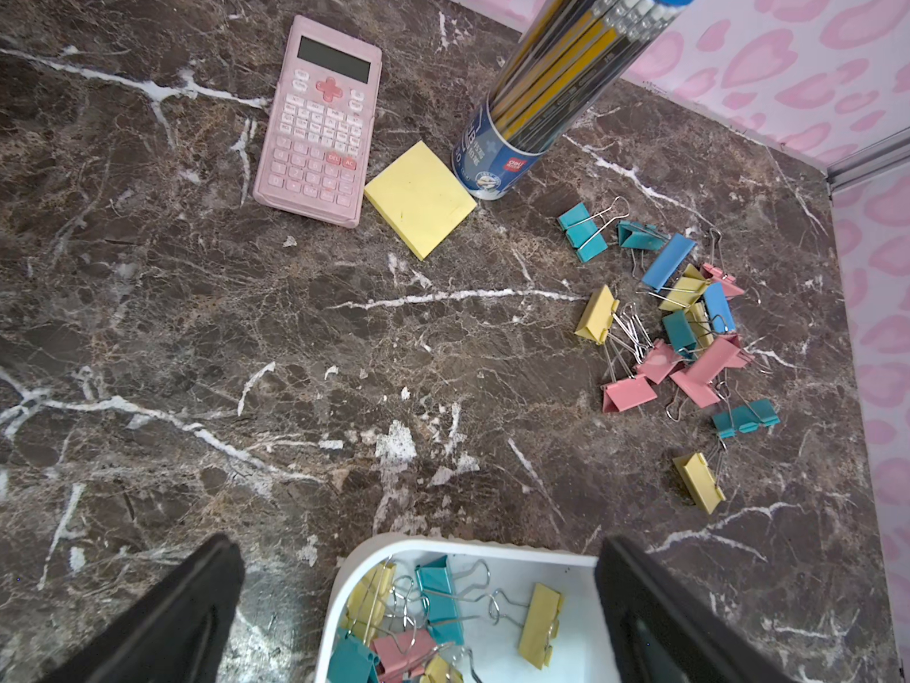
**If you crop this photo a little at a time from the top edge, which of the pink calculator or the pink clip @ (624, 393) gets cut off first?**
the pink calculator

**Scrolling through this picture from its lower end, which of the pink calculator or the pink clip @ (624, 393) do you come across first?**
the pink clip

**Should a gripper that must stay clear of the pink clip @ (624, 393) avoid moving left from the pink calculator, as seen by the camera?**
no

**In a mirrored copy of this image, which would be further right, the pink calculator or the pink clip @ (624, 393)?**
the pink calculator

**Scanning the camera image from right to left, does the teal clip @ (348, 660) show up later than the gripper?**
yes

